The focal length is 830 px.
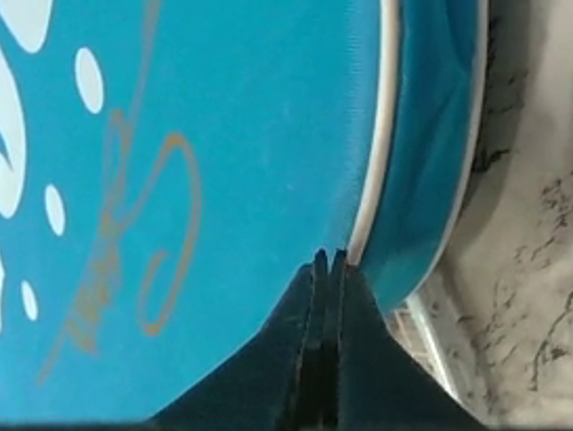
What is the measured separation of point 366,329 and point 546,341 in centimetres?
6.3

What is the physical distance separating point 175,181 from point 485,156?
0.307 ft

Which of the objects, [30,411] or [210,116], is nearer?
[210,116]

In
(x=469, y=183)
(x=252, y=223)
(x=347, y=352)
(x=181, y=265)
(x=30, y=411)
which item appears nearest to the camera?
(x=347, y=352)

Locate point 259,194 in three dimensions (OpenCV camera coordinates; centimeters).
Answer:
(-0.6, -0.5, 18.7)

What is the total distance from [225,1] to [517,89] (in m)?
0.069

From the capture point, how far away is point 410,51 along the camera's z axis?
0.136m

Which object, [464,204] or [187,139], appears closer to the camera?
[464,204]

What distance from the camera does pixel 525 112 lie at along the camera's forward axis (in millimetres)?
146

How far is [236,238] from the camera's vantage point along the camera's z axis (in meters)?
0.202

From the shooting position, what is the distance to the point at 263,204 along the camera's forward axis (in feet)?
0.615

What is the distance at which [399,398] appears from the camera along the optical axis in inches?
3.45

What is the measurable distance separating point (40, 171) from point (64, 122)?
0.036 m

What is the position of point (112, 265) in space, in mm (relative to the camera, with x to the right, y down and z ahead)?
(-55, 16, 270)

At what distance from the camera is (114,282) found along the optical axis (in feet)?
0.892

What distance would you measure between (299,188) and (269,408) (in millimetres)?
91

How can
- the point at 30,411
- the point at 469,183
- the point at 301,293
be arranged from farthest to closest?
1. the point at 30,411
2. the point at 469,183
3. the point at 301,293

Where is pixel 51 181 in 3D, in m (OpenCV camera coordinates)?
(-0.082, -0.012, 0.297)

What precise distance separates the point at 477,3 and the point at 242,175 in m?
0.075

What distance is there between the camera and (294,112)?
0.169 meters

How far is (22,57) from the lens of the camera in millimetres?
288

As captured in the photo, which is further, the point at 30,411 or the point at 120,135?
the point at 30,411

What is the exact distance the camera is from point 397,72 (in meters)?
0.138
